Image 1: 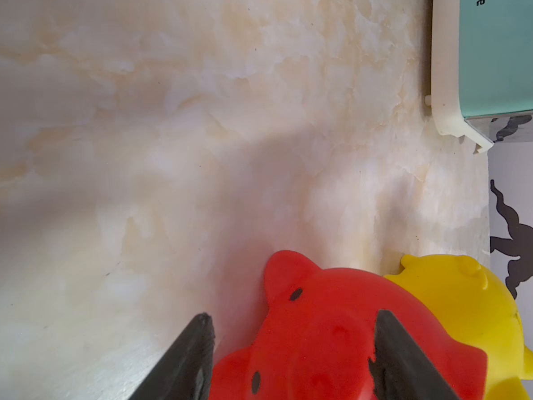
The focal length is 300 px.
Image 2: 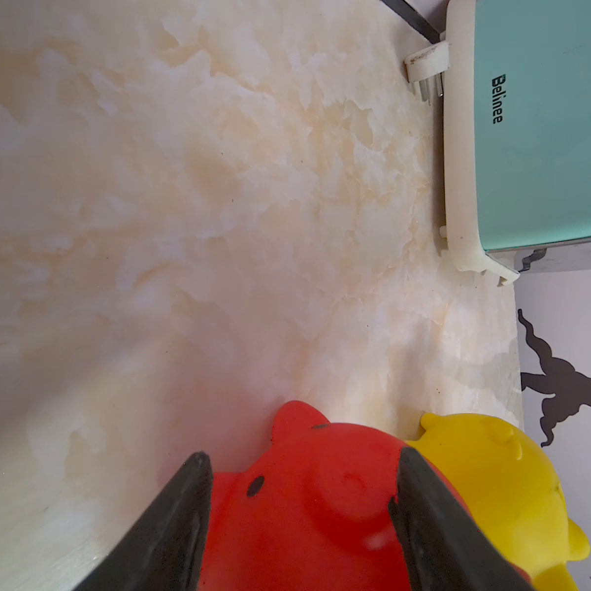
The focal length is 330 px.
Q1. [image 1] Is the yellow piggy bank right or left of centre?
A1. right

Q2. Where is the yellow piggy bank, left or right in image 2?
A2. right

